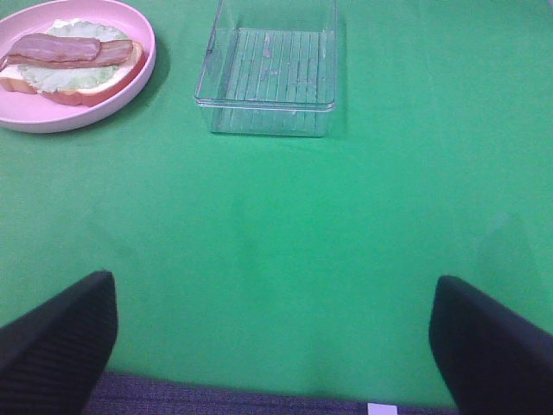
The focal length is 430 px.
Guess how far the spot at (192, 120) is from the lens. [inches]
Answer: 17.5 in.
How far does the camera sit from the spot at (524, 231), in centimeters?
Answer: 35.4 cm.
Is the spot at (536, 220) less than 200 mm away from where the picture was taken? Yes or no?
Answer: No.
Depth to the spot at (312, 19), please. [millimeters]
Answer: 524 mm.
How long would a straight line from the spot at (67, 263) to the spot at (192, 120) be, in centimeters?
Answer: 17.8 cm.
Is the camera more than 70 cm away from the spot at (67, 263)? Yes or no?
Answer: No.
